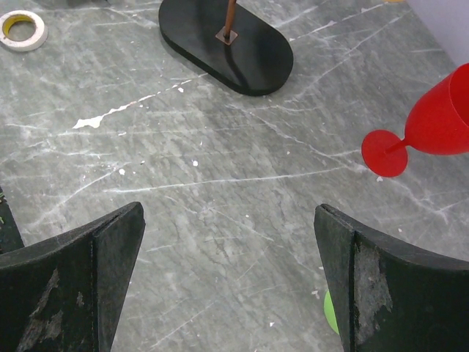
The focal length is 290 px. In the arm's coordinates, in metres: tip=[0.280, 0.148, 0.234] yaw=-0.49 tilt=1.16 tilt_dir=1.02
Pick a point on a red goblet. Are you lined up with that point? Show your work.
Red goblet: at (437, 125)
Where the gripper would land if lowered vertically: (214, 235)
Offset right in the picture ≈ 0.217 m
Offset up in the picture ≈ 0.102 m
Picture right, in the arm's axes = (cos(yaw), sin(yaw)) = (cos(-0.49), sin(-0.49)) = (0.882, -0.471)
Picture up, in the arm's axes = (-sin(yaw), cos(yaw)) = (0.471, 0.882)
Move = offset right * picture right + offset up * picture up = 0.217 * (0.882, -0.471) + 0.102 * (0.471, 0.882) = (0.239, -0.012) m
New position = tip + move = (0.280, 0.148) + (0.239, -0.012) = (0.519, 0.136) m
Distance to move = sqrt(0.239^2 + (-0.012)^2) = 0.239 m
Lined up (within 0.02 m)? 0.239 >= 0.02, so no
